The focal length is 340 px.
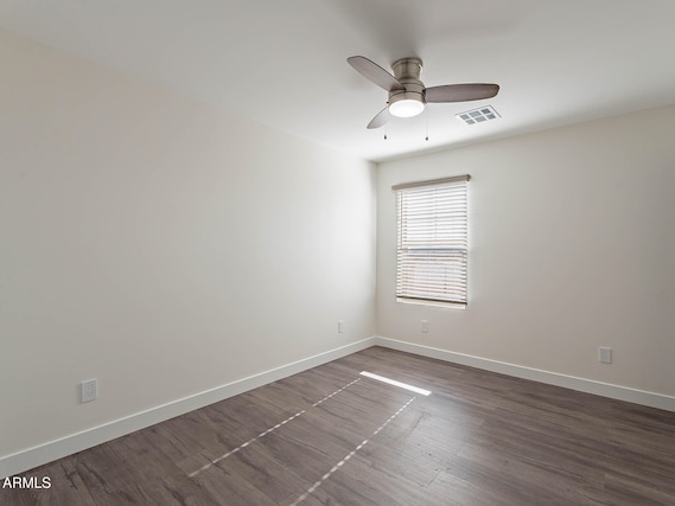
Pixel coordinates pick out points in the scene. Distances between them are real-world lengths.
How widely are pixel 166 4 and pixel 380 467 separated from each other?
2.81m

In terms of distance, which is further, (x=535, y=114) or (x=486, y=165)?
(x=486, y=165)

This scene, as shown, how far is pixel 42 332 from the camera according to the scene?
2.14 m

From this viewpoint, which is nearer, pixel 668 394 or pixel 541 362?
pixel 668 394

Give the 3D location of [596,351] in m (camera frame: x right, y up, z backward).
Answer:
(2.38, -0.90, -3.10)

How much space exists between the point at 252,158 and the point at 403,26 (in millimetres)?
1842

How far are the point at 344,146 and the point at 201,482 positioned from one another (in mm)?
3389

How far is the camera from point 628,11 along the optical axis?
1.73 metres

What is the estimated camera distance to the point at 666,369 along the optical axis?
278 cm

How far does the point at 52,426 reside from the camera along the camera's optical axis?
2163mm

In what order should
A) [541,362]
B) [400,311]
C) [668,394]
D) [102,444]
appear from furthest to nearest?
[400,311] > [541,362] > [668,394] > [102,444]

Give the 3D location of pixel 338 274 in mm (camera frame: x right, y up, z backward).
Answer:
(20, -261, -4216)

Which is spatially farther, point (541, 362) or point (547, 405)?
point (541, 362)

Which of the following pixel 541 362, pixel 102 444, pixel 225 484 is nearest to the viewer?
pixel 225 484

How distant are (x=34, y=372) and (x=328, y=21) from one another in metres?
2.66

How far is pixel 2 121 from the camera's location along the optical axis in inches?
78.9

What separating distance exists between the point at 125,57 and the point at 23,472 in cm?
258

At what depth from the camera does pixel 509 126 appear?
3.31 metres

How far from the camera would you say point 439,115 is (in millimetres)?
3069

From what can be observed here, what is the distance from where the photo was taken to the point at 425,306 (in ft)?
14.0

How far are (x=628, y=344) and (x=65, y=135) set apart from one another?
15.1 ft

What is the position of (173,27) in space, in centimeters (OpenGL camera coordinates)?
(-91, 126, -195)

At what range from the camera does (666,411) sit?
274 centimetres
